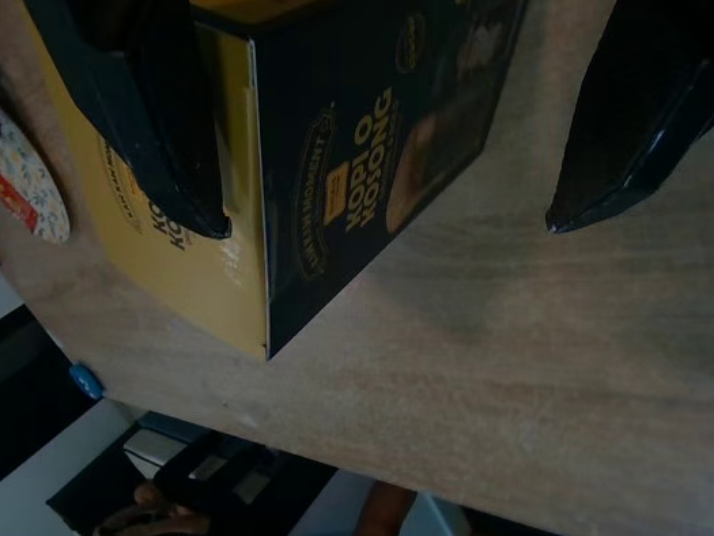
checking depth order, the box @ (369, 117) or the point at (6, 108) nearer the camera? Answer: the box @ (369, 117)
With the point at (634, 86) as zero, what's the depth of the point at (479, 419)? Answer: around 25.2 centimetres
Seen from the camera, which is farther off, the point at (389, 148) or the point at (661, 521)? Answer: the point at (661, 521)
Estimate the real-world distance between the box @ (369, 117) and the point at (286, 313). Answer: around 5.4 centimetres
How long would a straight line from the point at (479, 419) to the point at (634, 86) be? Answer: around 28.2 centimetres
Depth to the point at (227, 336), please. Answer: around 15.3 centimetres
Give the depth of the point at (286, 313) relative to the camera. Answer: around 14.2 centimetres
